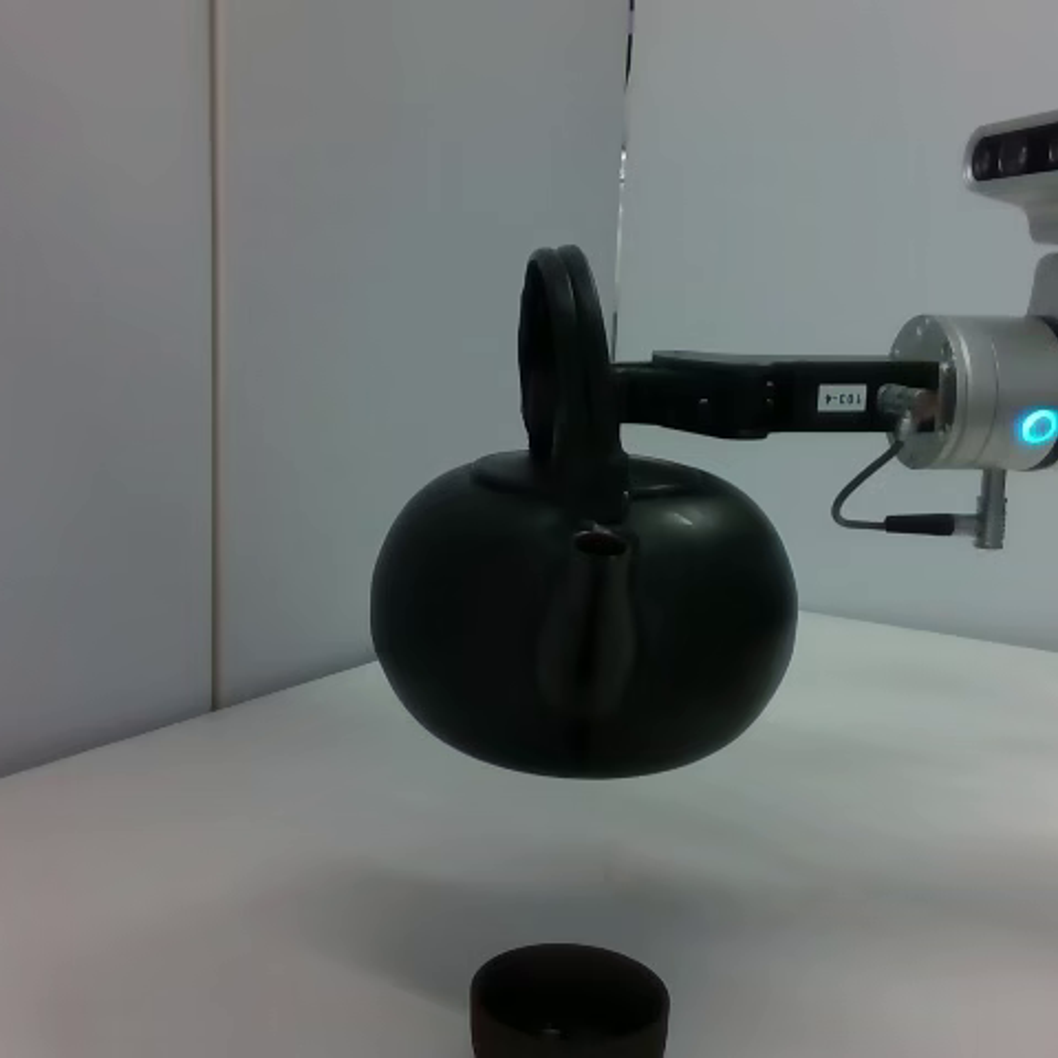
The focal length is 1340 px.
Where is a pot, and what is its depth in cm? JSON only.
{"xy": [571, 1001], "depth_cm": 34.7}
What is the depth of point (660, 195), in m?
0.94
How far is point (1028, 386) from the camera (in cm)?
42.9
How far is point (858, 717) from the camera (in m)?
0.70
